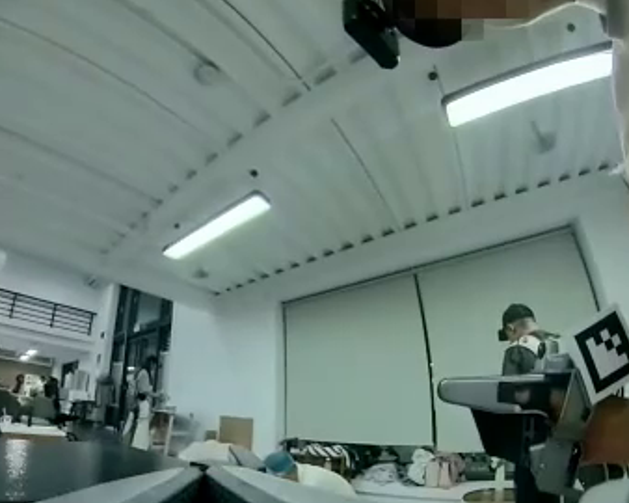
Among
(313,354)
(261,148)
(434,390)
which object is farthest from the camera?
(313,354)

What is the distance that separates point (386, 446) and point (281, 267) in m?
2.49

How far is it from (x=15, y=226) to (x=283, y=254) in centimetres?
313.6

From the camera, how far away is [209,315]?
13.954 ft

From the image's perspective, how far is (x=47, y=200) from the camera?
1.89 metres

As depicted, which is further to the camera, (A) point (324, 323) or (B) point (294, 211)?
(A) point (324, 323)

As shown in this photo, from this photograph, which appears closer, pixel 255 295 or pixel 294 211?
pixel 294 211

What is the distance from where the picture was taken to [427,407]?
2686 millimetres

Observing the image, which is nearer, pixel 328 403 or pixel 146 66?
pixel 146 66

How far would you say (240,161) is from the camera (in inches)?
79.72

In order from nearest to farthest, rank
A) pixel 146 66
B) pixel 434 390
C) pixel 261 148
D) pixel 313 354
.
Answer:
pixel 146 66, pixel 261 148, pixel 434 390, pixel 313 354

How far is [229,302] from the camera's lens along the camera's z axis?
13.647 feet

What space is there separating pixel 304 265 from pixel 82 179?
2741 millimetres

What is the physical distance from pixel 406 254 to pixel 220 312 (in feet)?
9.06

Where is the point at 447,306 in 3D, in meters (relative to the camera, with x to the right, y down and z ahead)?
(1.426, 0.520, 3.062)

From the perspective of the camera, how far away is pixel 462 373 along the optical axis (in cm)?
270.7

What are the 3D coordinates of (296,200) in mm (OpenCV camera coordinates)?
(-152, -470, 2691)

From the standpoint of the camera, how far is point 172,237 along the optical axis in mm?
2805

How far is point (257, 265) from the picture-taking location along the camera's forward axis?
3.67 meters

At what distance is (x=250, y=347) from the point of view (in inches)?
146.33

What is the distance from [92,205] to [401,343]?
346.8 centimetres

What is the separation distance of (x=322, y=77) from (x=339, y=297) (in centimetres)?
249.0

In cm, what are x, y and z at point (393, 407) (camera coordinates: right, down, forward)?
(92.6, 156.2, 280.7)
